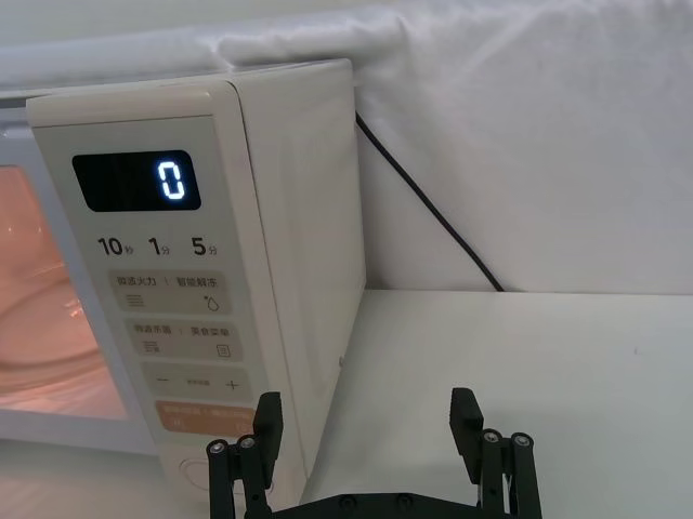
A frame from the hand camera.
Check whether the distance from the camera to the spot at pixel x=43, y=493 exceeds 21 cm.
yes
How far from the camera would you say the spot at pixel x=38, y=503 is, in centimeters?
around 29.4 cm
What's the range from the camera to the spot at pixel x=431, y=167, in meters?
around 0.445 m
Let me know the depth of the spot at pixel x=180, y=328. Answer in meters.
around 0.203 m
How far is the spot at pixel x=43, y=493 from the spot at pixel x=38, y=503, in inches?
around 0.3 in
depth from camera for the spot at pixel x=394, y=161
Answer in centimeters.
around 45.0 cm
